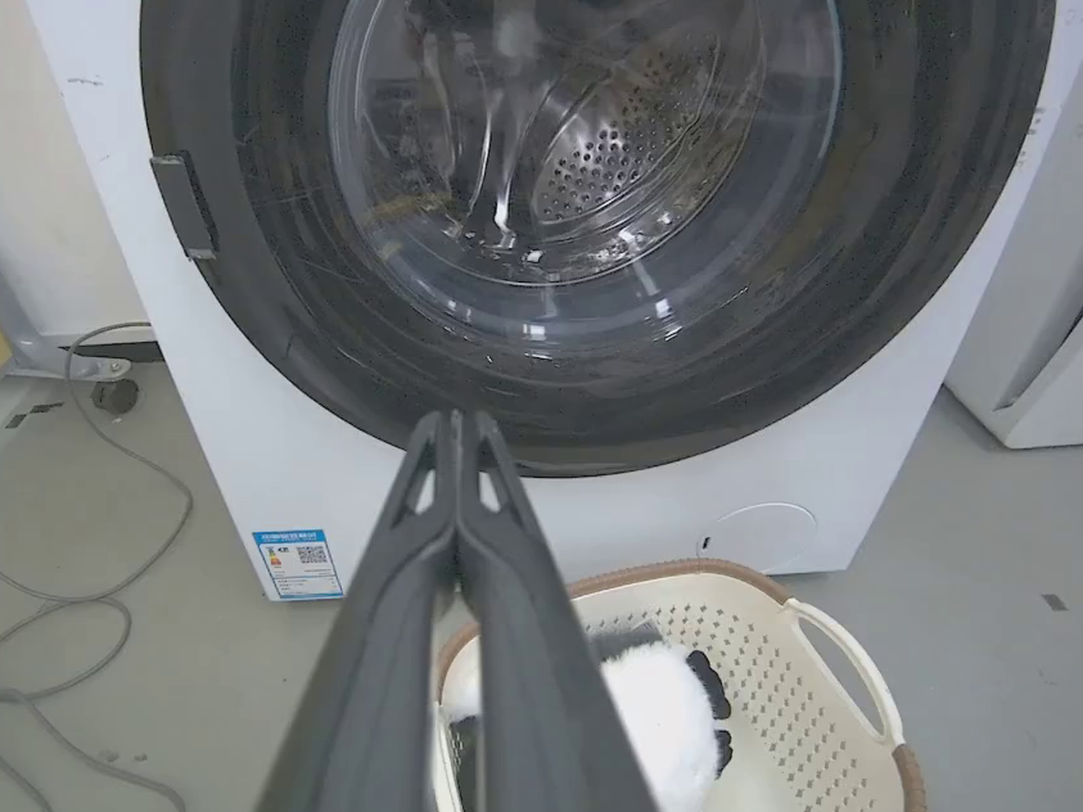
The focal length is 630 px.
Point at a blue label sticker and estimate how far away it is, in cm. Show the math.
Position in the image: (297, 558)
Edges: (265, 566), (333, 563)
Apparent size = √((333 - 265)² + (566 - 563)²) = 68 px
Physical size ≈ 6.8 cm
Distance from the camera = focal length × physical size / apparent size = 630 × 6.8 / 68 = 63.0 cm
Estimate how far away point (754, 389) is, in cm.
44.4
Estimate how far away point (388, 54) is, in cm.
36.6
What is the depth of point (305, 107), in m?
0.36
